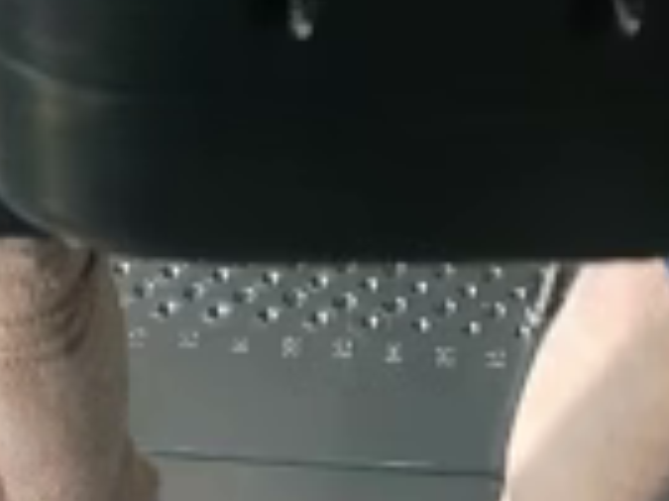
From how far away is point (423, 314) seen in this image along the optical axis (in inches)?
23.51

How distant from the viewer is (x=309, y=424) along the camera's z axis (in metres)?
0.55

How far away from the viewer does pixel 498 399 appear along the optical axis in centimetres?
57.1

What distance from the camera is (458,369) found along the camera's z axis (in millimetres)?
579

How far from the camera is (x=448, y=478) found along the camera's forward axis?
1.779 feet

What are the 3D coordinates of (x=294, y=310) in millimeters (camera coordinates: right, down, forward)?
(-16, 23, 593)

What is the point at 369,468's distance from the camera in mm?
544

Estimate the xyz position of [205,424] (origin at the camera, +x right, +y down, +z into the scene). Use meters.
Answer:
(-0.047, 0.064, 0.549)

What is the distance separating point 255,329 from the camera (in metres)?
0.58

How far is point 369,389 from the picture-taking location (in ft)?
1.86

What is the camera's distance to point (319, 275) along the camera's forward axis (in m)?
0.61
